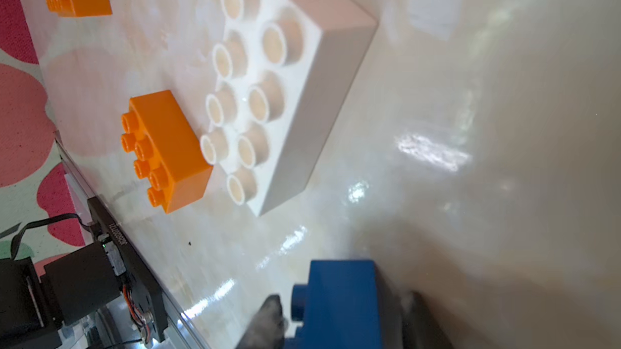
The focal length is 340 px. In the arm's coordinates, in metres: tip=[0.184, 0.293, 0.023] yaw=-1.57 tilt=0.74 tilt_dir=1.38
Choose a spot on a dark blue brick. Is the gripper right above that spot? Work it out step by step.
Dark blue brick: at (338, 342)
Going straight down, the gripper lands at: (370, 288)
Gap right in the picture ≈ 0.008 m, ignoring height (the point only appears left of the landing spot because of the viewpoint)
Gap up in the picture ≈ 0.007 m, ignoring height (the point only appears below the landing spot because of the viewpoint)
Picture right, in the arm's axes = (cos(yaw), sin(yaw)) = (cos(-1.57), sin(-1.57)) = (0.001, -1.000)
Picture up, in the arm's axes = (-sin(yaw), cos(yaw)) = (1.000, 0.001)
Move = gap right × picture right + gap up × picture up = 0.008 × (0.001, -1.000) + 0.007 × (1.000, 0.001) = (0.007, -0.008) m
Target = tip + move = (0.184, 0.293) + (0.007, -0.008) = (0.191, 0.285) m
Distance to move = √(0.007² + (-0.008)²) = 0.011 m
Lined up (within 0.02 m)? 0.011 < 0.02, so yes
